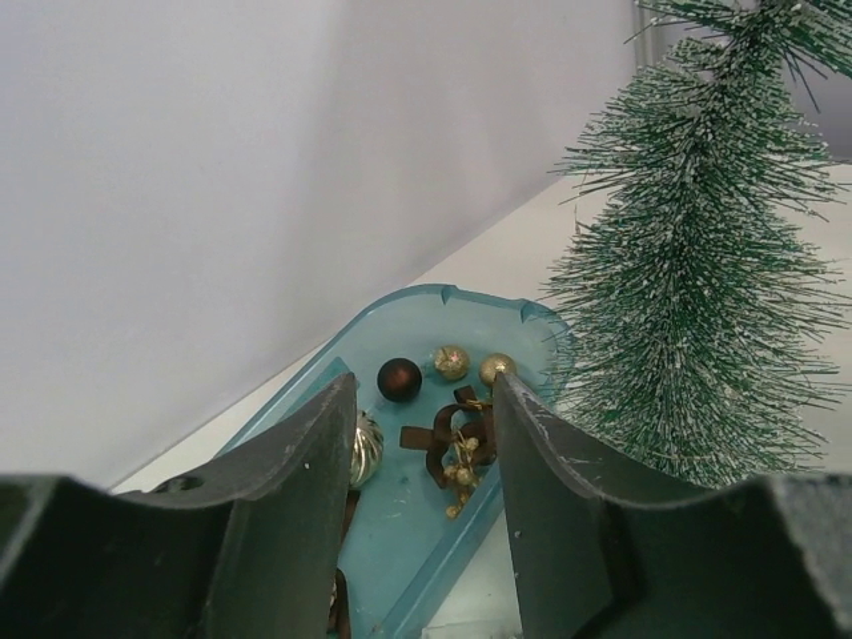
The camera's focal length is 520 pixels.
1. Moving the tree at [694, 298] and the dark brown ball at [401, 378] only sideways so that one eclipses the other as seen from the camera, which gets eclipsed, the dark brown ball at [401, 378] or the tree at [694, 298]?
the dark brown ball
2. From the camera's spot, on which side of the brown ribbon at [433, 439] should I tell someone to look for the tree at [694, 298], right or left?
right
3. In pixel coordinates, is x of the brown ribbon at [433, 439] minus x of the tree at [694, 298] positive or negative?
negative
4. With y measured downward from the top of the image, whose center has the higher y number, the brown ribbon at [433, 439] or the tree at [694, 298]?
the brown ribbon
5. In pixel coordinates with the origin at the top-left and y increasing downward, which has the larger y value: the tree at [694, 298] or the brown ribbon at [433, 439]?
the brown ribbon
